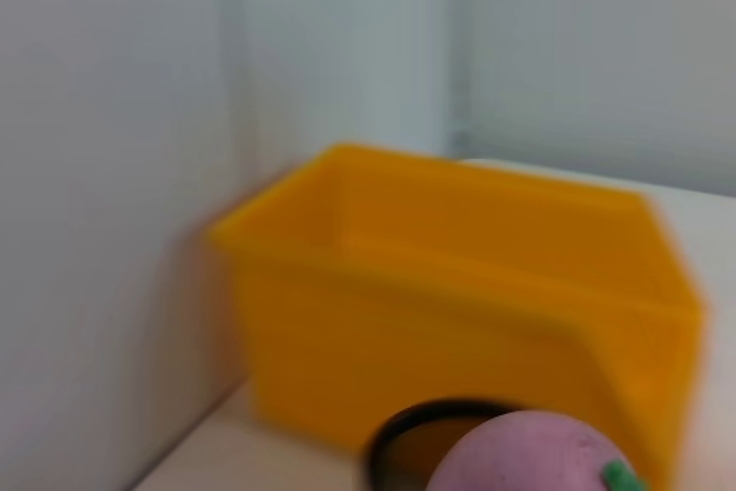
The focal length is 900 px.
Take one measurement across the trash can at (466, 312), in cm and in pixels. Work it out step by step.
Actual span ≈ 22.8 cm
Edge pixels: (227, 283), (700, 342)
Span in pixels = √((700 - 227)² + (342 - 283)²) = 477 px
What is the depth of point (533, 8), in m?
0.796
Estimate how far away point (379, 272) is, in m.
0.398
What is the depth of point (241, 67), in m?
0.500
